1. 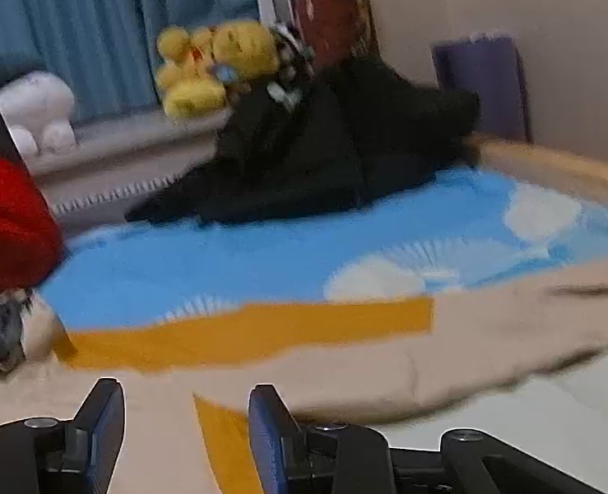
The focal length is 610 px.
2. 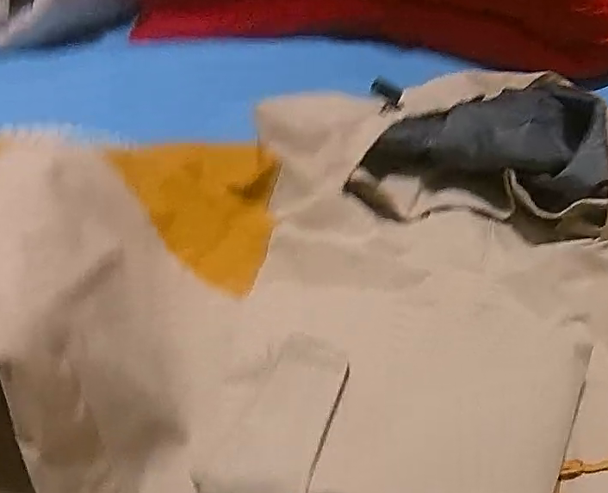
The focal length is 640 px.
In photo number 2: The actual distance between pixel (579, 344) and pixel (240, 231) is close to 17.7cm.
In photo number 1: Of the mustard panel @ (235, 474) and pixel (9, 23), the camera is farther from pixel (9, 23).
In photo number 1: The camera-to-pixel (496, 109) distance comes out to 148.0cm.
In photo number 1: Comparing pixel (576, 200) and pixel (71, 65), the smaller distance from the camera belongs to pixel (576, 200).
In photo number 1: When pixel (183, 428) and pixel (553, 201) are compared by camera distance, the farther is pixel (553, 201).
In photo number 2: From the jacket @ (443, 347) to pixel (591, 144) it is 16.9cm.
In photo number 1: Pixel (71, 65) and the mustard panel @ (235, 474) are 189.2cm apart.
